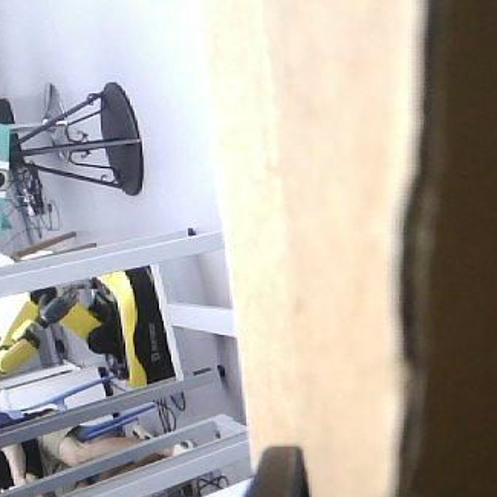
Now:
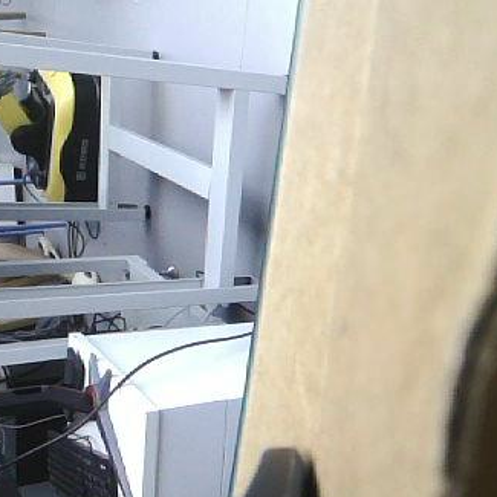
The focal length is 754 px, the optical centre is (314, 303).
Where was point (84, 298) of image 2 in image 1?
[185, 466]
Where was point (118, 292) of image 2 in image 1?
[213, 452]
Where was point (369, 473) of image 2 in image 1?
moved
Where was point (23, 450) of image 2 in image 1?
out of view
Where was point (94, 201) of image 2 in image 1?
[172, 375]
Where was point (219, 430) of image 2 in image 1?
out of view
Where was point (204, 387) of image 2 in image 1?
out of view
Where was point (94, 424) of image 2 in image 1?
out of view
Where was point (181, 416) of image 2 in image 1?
out of view
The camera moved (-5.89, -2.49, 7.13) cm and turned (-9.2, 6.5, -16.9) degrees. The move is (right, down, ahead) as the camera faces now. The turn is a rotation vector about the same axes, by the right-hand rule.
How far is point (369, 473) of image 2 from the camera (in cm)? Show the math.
Same point in image 1: it moved, so can't triangulate
Depth by eye ≈ 8.0 cm
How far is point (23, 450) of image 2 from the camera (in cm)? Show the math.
Same point in image 1: out of view, so can't triangulate
Depth by eye ≈ 143.4 cm
